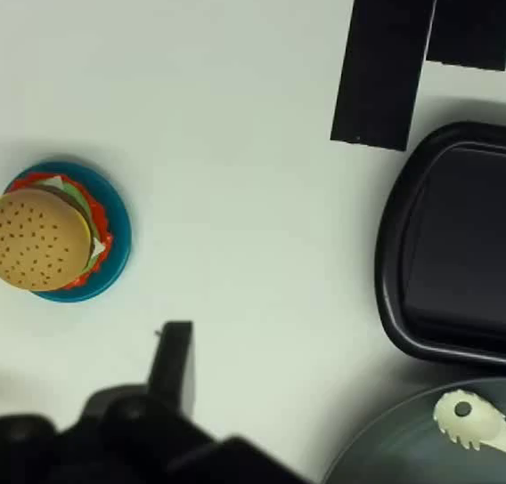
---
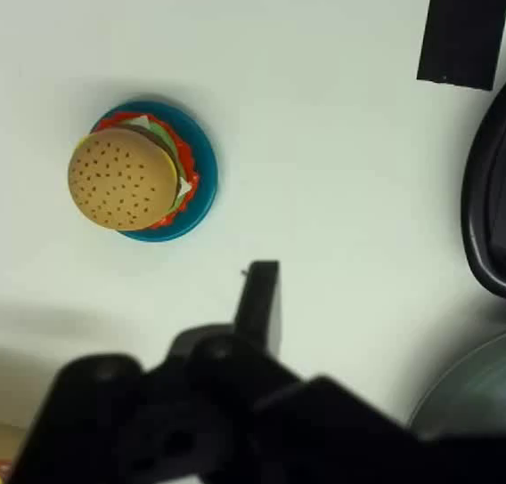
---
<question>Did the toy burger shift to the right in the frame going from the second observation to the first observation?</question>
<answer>no</answer>
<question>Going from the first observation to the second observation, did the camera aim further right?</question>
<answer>no</answer>
